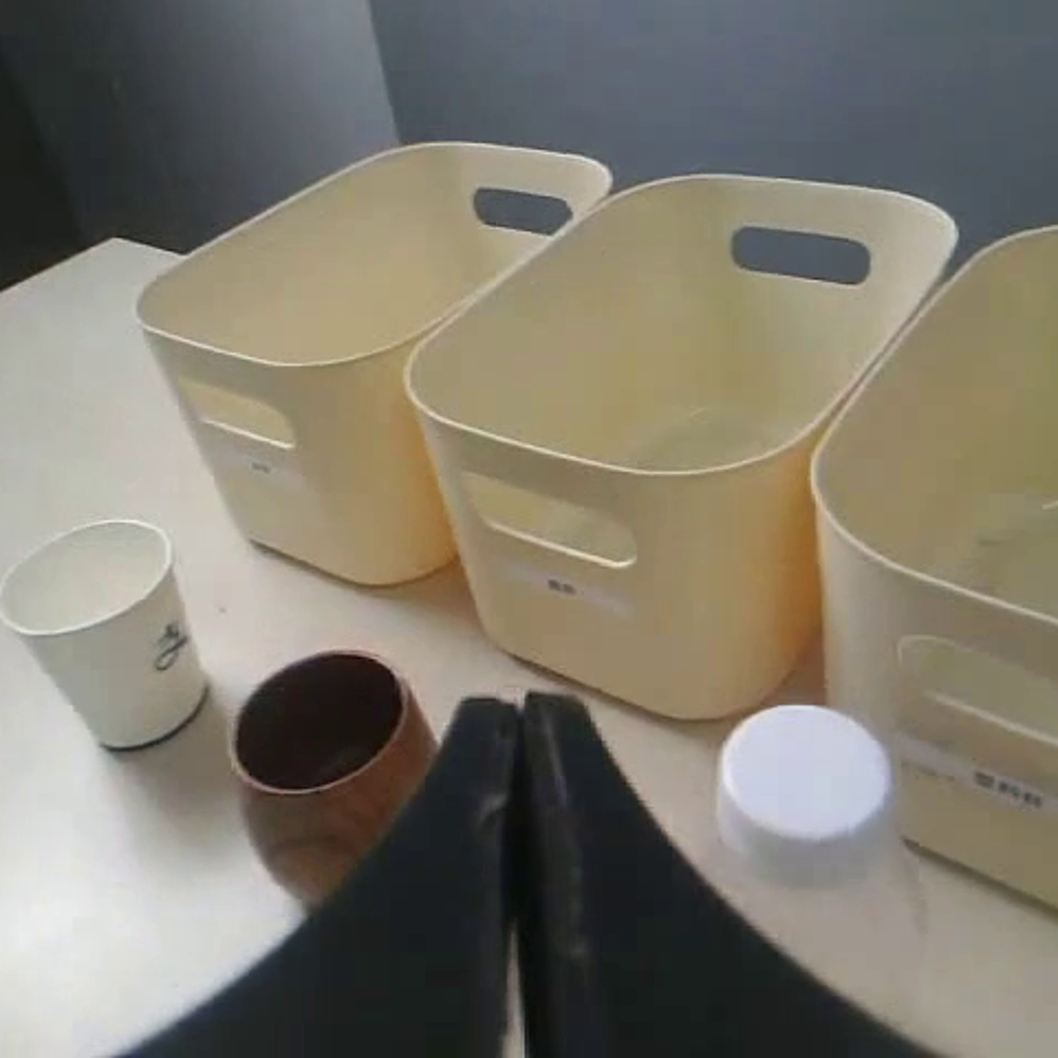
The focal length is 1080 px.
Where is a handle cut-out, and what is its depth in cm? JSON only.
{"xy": [774, 252], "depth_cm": 68.6}
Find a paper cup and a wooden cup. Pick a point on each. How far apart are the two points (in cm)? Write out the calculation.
Paper cup: pixel (126, 688), depth ≈ 47.1 cm
Wooden cup: pixel (333, 739), depth ≈ 43.4 cm
Gap across the image ≈ 9.7 cm
Depth gap = 47.1 - 43.4 = 3.7 cm
Straight-line distance = sqrt(gap across the image^2 + depth gap^2) = sqrt(9.7^2 + 3.7^2) = 10.4 cm
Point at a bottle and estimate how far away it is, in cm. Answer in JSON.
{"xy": [818, 871], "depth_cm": 24.3}
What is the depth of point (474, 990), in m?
0.07
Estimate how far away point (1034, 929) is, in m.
0.37
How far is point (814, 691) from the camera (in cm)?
46.3
